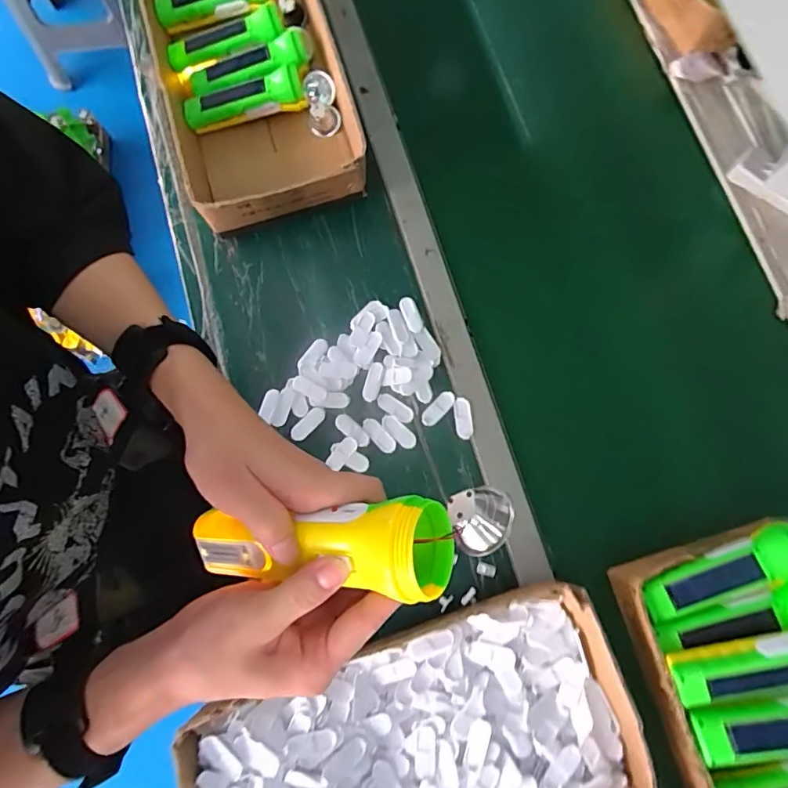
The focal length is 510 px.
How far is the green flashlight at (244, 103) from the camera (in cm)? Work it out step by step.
Edges: (183, 113), (302, 86)
True span ~ 16.7 cm
Apparent span = sqrt((302 - 183)**2 + (113 - 86)**2) = 122 px
Depth = focal length * true span / apparent span = 510 * 16.7 / 122 = 69.8 cm
